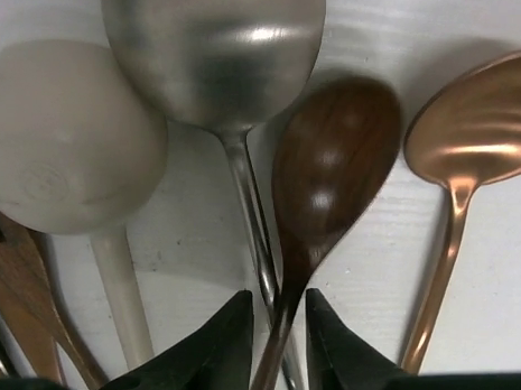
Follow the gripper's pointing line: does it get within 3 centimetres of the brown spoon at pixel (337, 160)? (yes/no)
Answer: No
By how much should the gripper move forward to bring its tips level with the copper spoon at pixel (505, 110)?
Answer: About 16 millimetres, forward only.
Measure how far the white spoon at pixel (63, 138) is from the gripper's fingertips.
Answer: 82 millimetres from the fingertips.
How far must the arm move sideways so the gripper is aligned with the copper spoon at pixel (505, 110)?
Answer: 59 millimetres right, more or less.
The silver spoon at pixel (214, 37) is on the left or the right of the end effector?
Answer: Left, judging by the image.
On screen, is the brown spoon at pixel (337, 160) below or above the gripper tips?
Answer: In the photo, the brown spoon at pixel (337, 160) is above the gripper tips.
